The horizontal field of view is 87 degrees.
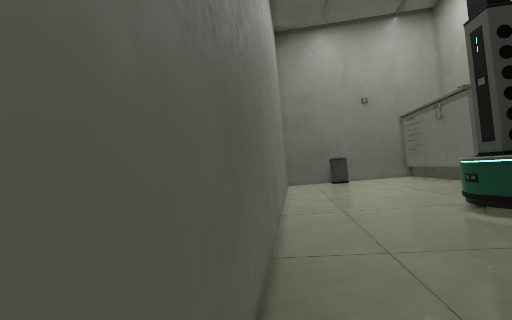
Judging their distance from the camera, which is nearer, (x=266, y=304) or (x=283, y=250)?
(x=266, y=304)

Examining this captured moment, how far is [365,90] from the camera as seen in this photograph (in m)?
4.058

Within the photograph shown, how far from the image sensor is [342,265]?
2.622 ft

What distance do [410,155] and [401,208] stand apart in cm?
261.2

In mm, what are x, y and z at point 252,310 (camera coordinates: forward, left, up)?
(512, 7, -286)

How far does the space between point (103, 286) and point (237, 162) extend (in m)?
0.371

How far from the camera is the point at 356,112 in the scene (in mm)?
4069

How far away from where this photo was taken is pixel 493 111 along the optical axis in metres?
1.281

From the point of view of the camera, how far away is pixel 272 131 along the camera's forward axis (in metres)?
1.579

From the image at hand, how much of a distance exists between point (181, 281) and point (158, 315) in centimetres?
4.1

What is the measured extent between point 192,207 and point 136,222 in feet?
0.313

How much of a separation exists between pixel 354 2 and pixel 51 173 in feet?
14.405

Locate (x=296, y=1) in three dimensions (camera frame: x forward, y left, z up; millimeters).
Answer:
(3528, -531, 2078)

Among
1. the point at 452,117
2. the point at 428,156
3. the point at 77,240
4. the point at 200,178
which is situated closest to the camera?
the point at 77,240

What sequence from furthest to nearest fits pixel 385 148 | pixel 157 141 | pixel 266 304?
pixel 385 148 → pixel 266 304 → pixel 157 141

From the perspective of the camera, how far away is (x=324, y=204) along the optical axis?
2011 millimetres

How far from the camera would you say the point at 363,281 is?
2.238 ft

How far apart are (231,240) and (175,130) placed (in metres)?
0.222

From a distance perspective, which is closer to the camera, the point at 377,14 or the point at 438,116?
the point at 438,116

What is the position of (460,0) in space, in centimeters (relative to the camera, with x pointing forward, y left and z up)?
(333.5, -253.4, 197.7)

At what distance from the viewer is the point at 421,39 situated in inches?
156.11

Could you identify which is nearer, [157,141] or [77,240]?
[77,240]

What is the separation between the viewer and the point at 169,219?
21.6 centimetres
